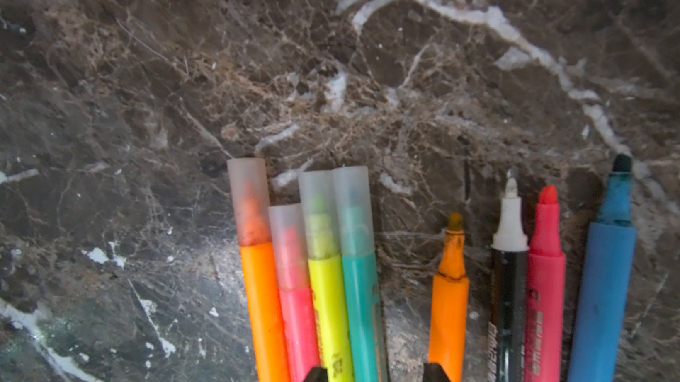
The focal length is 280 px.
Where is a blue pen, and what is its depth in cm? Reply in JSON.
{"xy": [612, 231], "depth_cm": 10.9}
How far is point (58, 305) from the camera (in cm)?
15.2
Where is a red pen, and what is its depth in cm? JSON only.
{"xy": [546, 257], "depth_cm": 11.2}
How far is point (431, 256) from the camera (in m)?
0.129
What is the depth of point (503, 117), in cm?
11.8
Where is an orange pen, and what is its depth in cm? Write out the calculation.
Pixel: (247, 169)
Opposite edges: (246, 297), (278, 292)
Size in the image = sqrt((278 - 246)^2 + (297 - 292)^2) = 32 px
Actual size ≈ 1.4 cm
Distance = focal length * actual size / size in the image = 280 * 1.4 / 32 = 12.2 cm
